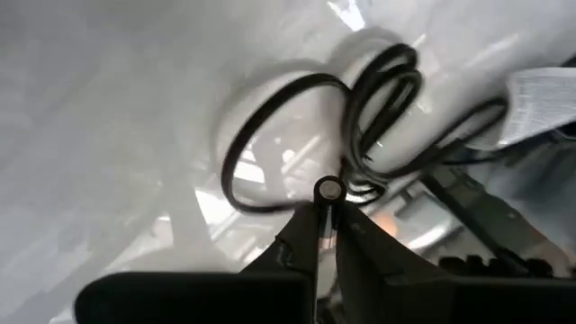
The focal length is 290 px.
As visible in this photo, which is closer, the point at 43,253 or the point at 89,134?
the point at 89,134

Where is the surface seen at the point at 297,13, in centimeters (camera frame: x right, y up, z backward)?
(0.2, 5.1, -9.8)

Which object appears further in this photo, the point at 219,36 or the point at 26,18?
the point at 219,36

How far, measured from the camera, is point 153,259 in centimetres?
17.3

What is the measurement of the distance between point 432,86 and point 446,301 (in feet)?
0.523

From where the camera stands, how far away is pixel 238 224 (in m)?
0.186

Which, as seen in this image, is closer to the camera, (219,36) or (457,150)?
(219,36)

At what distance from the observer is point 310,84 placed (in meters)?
0.121

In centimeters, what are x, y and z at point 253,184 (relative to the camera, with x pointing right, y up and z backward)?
(-2.0, -1.1, -16.0)

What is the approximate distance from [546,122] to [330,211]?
0.612 ft

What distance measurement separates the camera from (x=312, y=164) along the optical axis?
0.558 feet

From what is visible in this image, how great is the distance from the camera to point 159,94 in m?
0.098

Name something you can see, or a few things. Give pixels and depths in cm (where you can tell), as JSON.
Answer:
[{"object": "small battery", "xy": [328, 191], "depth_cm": 9.8}, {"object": "coiled black cable", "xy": [288, 91]}]

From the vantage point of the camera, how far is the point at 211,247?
194 millimetres

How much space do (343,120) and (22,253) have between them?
15.4 cm

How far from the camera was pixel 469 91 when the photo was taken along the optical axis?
0.192 meters

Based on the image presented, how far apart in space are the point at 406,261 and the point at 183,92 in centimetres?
8.6

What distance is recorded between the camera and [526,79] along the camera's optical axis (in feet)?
0.608
